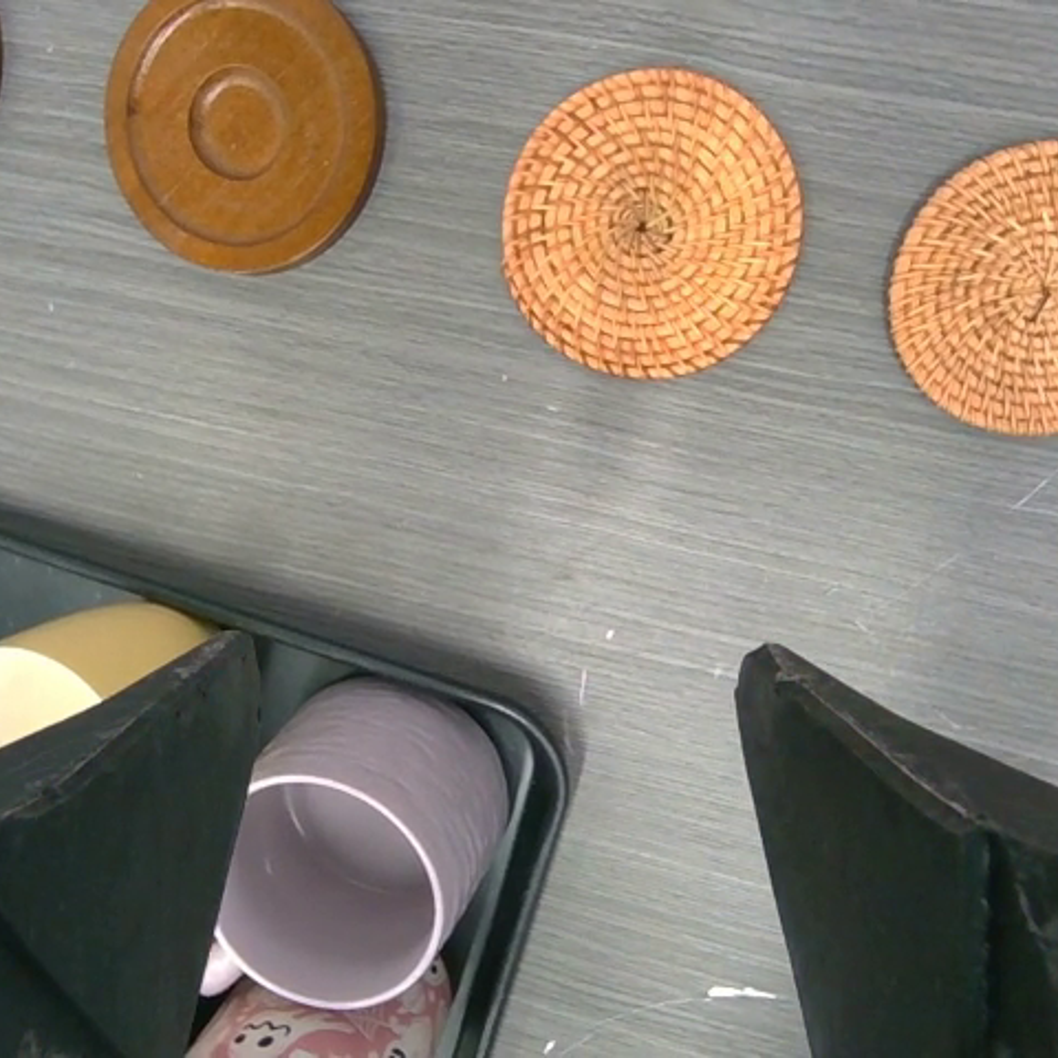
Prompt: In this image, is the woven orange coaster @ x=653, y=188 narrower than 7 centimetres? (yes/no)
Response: No.

